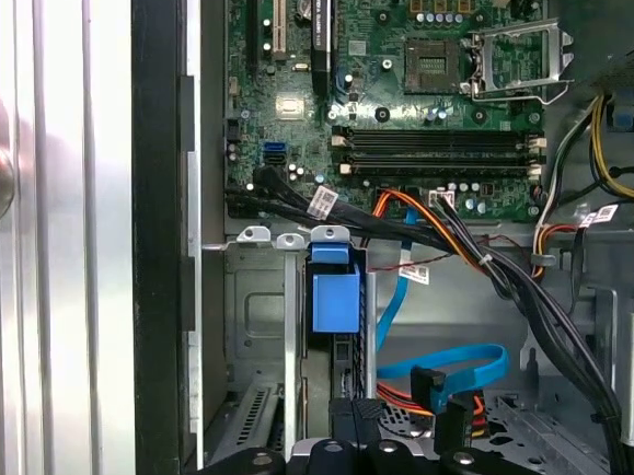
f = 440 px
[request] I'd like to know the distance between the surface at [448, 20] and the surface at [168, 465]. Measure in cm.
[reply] 34.3 cm
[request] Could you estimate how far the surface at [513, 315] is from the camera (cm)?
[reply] 35.2 cm
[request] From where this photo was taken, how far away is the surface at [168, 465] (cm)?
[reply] 17.8 cm
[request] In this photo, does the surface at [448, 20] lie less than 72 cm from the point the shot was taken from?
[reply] Yes
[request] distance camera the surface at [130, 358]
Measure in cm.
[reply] 35.7 cm
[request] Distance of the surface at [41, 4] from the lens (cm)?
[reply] 36.1 cm
